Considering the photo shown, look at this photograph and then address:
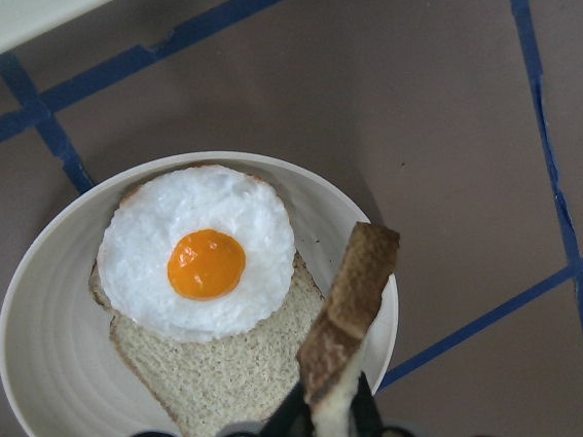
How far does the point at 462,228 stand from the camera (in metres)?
0.291

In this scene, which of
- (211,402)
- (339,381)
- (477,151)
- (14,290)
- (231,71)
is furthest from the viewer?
(477,151)

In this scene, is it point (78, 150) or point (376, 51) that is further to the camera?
point (376, 51)

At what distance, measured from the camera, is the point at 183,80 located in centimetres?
22.5

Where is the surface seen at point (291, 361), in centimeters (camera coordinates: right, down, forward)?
(0.0, 7.8, 26.0)

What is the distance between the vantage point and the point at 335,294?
13.4 cm

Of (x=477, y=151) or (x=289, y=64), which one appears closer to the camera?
(x=289, y=64)

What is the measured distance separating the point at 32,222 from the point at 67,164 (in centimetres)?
3.3

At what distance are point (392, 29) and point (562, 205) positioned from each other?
0.163m

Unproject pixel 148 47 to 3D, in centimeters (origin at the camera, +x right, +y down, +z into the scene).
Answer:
(-6.4, -7.7, 21.6)

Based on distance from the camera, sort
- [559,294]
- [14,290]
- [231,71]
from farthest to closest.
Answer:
[559,294], [231,71], [14,290]

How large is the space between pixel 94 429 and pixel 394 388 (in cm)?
18.4

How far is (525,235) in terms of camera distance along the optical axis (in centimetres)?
30.6

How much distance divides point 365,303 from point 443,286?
0.610 ft

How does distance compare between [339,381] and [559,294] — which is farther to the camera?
[559,294]

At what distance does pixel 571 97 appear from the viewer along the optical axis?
0.284 metres

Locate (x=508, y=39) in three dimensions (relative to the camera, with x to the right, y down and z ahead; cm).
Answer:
(11.8, -9.8, 26.2)

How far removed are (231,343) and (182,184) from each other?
8.9cm

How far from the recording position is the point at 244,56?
0.228 metres

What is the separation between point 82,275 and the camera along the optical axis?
0.767ft

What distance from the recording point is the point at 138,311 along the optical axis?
22.3 cm

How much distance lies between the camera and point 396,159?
0.872 ft

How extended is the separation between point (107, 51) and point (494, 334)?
289 millimetres
